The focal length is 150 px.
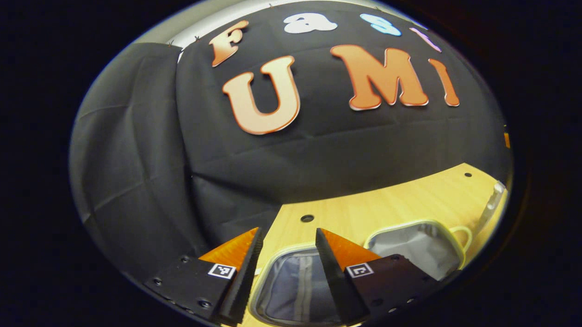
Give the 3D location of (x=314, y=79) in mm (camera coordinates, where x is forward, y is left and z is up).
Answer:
(466, -88, 356)

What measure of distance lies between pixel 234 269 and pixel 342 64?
0.66 metres

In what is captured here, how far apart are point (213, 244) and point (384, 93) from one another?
121.0 cm

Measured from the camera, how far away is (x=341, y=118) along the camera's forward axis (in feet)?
1.67

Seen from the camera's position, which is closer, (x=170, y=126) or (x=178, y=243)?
(x=178, y=243)

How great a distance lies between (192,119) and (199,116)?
0.188 feet

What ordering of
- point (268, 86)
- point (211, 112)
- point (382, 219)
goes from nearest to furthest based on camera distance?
point (382, 219), point (268, 86), point (211, 112)

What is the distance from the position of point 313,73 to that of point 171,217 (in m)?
0.92

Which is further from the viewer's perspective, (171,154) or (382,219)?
(171,154)

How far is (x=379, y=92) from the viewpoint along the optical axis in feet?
1.43

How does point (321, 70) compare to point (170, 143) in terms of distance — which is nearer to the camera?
point (321, 70)

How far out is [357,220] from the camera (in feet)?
1.57

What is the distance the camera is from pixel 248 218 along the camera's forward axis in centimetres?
75.3

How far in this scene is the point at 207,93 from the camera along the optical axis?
0.55 m

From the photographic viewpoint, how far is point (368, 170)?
1.900ft

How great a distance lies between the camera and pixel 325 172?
61.4 cm

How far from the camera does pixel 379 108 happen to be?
0.47m

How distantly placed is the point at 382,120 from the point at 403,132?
0.385ft

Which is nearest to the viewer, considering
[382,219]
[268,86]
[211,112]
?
[382,219]

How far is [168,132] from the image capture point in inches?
21.22

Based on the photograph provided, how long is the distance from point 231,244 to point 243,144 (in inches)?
22.39

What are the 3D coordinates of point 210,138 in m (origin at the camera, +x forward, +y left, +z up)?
(0.627, 0.386, 0.140)

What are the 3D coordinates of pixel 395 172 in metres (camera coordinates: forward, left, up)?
(0.557, -0.482, -0.041)
